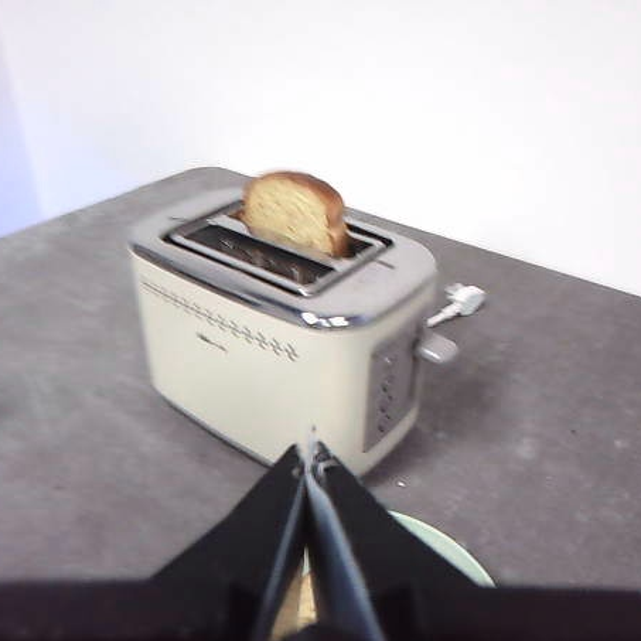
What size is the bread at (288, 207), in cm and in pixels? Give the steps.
Real size ~ 8.7 cm
Edges: (244, 196), (343, 221)
Size in the image = sqrt((343 - 244)**2 + (221 - 196)**2) = 102 px
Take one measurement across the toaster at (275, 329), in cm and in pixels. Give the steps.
Real size ~ 25.5 cm
Edges: (139, 303), (439, 362)
Size in the image = sqrt((439 - 139)**2 + (362 - 303)**2) = 306 px
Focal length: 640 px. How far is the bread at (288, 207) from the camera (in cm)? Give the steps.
Distance = focal length * real size / size in the image = 640 * 8.7 / 102 = 54.6 cm
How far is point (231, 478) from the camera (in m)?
0.54
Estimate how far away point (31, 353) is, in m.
0.69
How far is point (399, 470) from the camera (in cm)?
55.1
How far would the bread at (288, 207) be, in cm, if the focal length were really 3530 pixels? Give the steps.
Distance = focal length * real size / size in the image = 3530 * 8.7 / 102 = 301.1 cm
